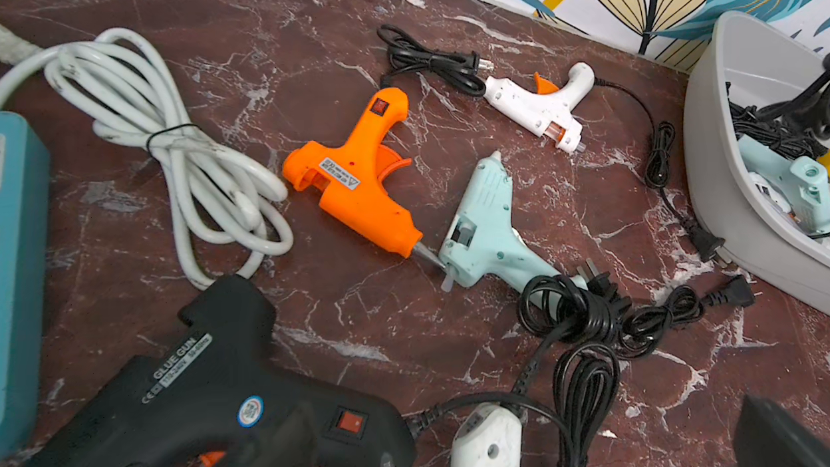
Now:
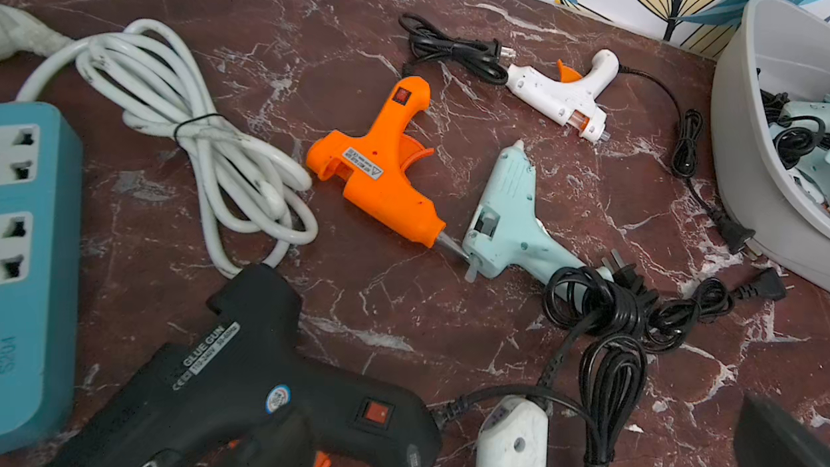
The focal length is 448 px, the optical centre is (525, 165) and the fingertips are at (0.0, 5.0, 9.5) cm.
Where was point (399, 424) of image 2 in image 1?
[373, 433]
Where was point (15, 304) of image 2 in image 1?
out of view
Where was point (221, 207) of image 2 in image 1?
[194, 217]
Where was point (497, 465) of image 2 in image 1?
out of view
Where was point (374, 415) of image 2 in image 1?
[348, 424]
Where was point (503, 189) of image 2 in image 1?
[480, 199]
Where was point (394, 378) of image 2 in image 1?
[369, 388]
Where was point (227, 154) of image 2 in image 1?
[201, 165]
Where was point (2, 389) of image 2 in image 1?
out of view
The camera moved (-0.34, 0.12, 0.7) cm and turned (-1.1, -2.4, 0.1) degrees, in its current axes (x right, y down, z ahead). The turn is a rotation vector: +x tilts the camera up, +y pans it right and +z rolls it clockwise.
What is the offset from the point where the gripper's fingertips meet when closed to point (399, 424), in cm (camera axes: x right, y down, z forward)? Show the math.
Match in image 1: (373, 433)
Lens distortion: small
With the camera's turn undone = (373, 433) rotated by (1.1, 2.4, -0.1) degrees = (396, 418)
Shift in y = 418 - 424 = -6 px, too small to triangulate
Depth by eye: about 21.5 cm
Right of the camera: about -6.1 cm
Down from the camera: about 11.7 cm
From the fingertips = (right, down, depth) - fingertips = (-6.1, 11.7, 21.5) - (0.0, 5.0, 9.5) = (-6.1, 6.7, 12.0) cm
Would closing now pinch that exact spot? no
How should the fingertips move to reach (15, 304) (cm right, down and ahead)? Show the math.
Match in image 1: out of view, so can't triangulate
Depth by eye: about 20.2 cm
Right of the camera: about -23.1 cm
Down from the camera: about 5.9 cm
From the fingertips = (right, down, depth) - fingertips = (-23.1, 5.9, 20.2) - (0.0, 5.0, 9.5) = (-23.1, 0.9, 10.7) cm
Would closing now pinch that exact spot? no
